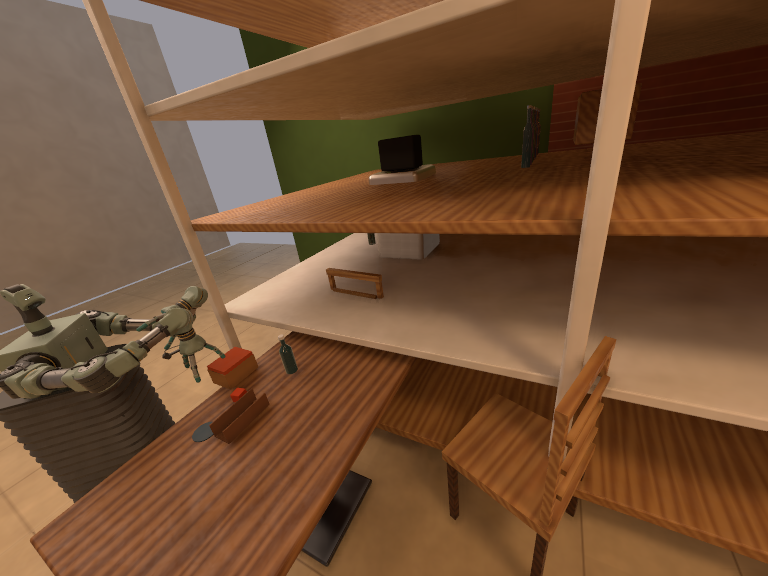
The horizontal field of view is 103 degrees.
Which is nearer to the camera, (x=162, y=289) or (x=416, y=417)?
(x=416, y=417)

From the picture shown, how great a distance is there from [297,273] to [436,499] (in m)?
1.840

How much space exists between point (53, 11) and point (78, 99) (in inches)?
46.10

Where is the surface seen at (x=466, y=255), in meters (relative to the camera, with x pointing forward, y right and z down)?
(2.407, 0.651, -0.257)

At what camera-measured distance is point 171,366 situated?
3094 millimetres

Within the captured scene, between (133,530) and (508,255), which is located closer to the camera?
(133,530)

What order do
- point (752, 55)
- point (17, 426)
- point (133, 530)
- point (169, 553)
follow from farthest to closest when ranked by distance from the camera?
point (752, 55)
point (17, 426)
point (133, 530)
point (169, 553)

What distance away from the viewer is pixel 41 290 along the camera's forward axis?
4743 millimetres

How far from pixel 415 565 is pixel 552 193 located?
175.4 cm

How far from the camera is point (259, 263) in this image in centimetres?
584.6

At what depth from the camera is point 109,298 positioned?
5159 mm

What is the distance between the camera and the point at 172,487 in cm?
109.4

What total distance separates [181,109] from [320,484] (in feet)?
5.828

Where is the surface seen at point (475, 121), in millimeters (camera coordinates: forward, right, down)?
(3276, 983, -1789)

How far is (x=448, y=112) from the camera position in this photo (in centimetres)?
335.6

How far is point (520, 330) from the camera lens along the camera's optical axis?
4.724 feet

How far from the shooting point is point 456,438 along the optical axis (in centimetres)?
140.2

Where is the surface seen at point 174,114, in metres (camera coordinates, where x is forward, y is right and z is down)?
(1.584, -1.089, -0.902)

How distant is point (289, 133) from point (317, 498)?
4624 millimetres

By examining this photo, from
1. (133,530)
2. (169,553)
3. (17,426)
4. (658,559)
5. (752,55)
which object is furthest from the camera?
(752,55)

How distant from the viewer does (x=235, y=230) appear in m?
1.629

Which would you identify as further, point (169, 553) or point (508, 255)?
point (508, 255)

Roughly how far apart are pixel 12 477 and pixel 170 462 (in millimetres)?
2081
